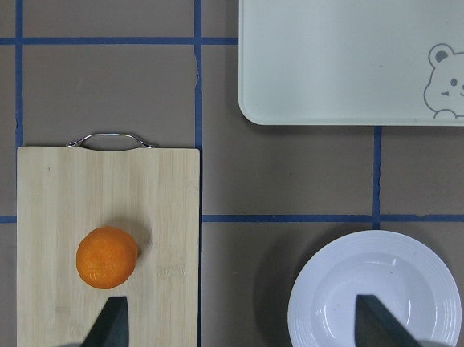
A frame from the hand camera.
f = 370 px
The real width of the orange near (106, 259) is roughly seven centimetres.
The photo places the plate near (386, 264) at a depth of forty-nine centimetres.
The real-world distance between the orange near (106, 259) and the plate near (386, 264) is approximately thirty-six centimetres.
